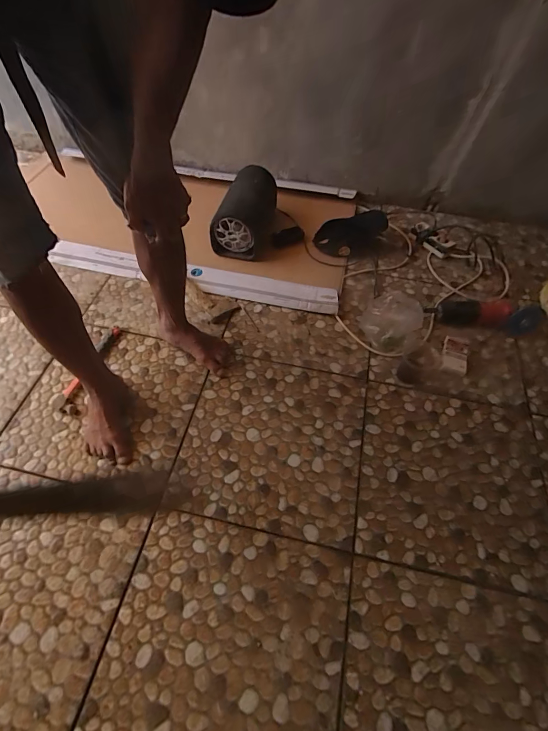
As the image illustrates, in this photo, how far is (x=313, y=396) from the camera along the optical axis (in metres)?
0.857

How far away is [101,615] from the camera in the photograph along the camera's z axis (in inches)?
24.21

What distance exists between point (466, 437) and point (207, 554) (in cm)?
63.1

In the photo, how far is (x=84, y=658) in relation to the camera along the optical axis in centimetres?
58.3

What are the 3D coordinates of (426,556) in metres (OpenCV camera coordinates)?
(0.302, 0.377, 0.684)

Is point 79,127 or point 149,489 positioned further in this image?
point 149,489

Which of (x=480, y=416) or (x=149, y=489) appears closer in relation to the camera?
(x=149, y=489)

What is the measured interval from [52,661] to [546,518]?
38.20 inches

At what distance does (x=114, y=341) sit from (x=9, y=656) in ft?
2.117

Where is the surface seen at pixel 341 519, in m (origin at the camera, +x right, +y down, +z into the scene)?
(0.139, 0.317, 0.711)

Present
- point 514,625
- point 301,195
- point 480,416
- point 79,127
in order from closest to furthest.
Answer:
point 79,127 < point 514,625 < point 480,416 < point 301,195

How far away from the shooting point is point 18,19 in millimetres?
417

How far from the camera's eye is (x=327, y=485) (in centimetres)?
74.8

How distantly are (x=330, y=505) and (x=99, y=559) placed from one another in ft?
1.520

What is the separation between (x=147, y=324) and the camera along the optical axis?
0.964 meters

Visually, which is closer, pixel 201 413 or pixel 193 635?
pixel 193 635

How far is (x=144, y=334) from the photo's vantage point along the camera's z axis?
949mm

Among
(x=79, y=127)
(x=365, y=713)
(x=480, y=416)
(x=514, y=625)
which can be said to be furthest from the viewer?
(x=480, y=416)

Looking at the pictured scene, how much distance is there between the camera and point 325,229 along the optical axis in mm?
1193

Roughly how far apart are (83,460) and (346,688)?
65.2cm

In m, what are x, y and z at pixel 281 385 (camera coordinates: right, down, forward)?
(0.020, 0.051, 0.877)

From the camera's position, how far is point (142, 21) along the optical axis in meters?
0.348

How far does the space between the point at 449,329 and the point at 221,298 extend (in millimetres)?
645
